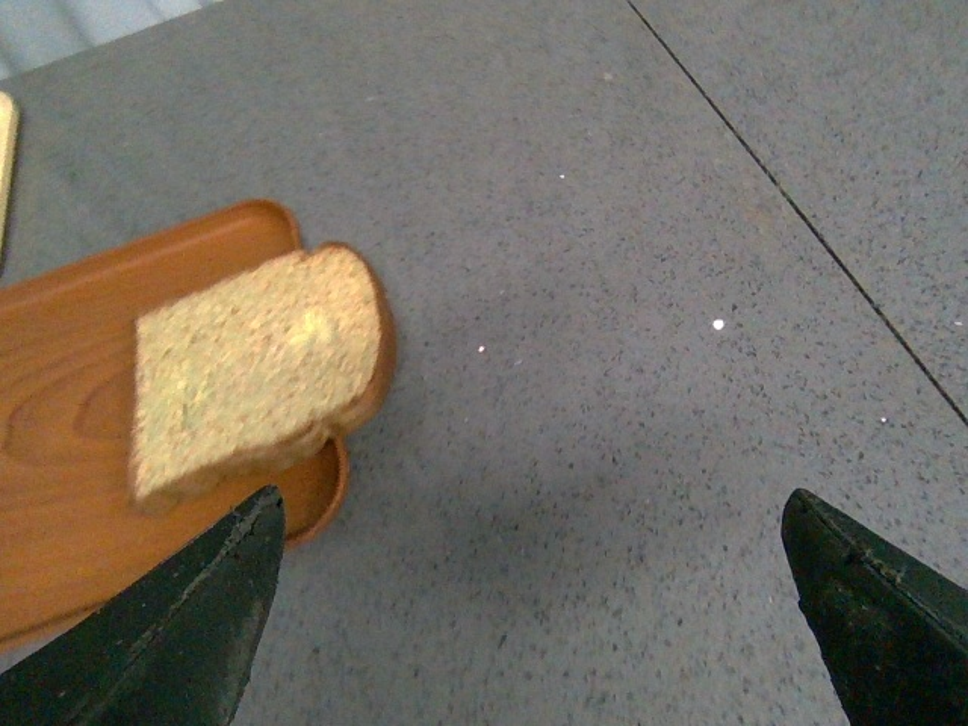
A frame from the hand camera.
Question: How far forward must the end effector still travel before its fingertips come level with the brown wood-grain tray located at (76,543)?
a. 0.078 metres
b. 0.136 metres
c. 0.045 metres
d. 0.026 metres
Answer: b.

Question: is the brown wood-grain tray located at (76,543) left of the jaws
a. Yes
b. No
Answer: a.

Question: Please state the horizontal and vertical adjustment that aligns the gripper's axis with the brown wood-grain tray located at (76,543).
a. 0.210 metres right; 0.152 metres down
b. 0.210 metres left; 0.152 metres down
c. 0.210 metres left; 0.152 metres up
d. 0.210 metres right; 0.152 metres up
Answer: b.

